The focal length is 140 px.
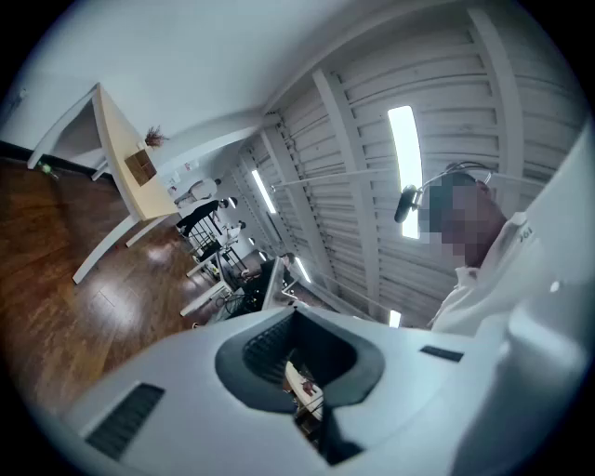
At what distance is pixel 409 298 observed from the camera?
2265mm

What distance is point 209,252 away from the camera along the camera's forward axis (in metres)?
3.184

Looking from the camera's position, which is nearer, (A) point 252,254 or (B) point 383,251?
(B) point 383,251

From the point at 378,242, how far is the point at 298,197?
181.0cm

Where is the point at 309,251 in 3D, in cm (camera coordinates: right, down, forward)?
(38.6, 41.8, 457.1)

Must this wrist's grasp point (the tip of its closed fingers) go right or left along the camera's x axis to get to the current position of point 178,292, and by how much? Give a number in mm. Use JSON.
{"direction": "left", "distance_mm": 1635}

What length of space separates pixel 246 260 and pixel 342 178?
13.383 feet

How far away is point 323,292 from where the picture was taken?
14.336 ft

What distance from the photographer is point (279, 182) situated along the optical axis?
3.537m

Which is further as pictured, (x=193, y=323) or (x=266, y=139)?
(x=266, y=139)

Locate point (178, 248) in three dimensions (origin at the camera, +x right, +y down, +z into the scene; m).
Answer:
(-2.484, 0.208, 2.440)

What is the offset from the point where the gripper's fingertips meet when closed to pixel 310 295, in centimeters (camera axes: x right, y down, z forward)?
(41.0, 180.7, 431.8)

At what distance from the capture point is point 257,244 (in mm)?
5185

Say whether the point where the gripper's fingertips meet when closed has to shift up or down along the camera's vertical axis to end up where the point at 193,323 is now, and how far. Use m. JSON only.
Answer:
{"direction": "down", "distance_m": 0.994}

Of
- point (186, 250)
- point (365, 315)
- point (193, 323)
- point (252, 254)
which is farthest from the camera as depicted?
point (252, 254)

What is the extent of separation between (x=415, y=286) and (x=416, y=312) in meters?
0.884

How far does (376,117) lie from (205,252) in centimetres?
412.0

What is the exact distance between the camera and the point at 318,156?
2159 mm

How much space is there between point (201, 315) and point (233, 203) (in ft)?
12.768

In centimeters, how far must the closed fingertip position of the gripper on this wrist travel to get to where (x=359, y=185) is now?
182.8

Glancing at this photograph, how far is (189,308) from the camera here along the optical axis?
4.361 feet

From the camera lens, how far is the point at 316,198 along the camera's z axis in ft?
9.291

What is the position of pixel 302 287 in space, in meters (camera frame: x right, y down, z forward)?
(0.179, 1.666, 4.618)

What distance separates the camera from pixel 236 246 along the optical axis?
15.936 feet

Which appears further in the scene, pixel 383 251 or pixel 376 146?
pixel 383 251

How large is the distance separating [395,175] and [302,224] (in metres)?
2.117

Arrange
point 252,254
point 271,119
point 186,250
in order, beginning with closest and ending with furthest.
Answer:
point 271,119 → point 186,250 → point 252,254
